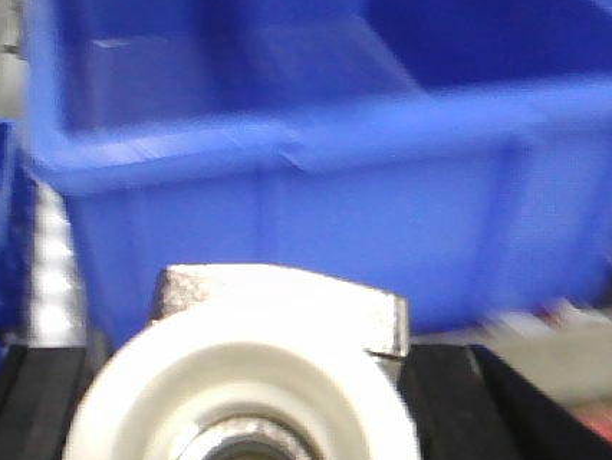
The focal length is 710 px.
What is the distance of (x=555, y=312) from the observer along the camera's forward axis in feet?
1.578

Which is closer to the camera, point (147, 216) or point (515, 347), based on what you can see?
point (147, 216)

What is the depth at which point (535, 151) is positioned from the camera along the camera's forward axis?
1.229 ft

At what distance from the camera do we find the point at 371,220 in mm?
366

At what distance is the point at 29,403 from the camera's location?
0.312 feet

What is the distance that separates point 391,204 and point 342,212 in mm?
25

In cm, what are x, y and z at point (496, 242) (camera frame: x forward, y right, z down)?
(39.9, 10.3, 0.6)

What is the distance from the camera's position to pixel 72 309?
46.7 centimetres

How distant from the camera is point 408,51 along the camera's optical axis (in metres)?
0.640

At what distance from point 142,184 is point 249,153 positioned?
5.2cm

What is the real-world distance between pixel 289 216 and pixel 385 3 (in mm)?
370

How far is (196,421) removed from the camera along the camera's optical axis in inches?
3.85

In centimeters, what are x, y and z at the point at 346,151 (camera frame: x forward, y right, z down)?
(35.4, 2.0, -3.9)

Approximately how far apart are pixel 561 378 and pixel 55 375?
429 mm

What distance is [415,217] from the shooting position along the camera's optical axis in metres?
0.372

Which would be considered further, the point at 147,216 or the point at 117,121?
the point at 117,121

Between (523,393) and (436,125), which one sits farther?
(436,125)

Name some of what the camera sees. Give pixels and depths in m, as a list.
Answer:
- open blue plastic box [390,212]: 0.369 m
- valve [246,457]: 0.098 m
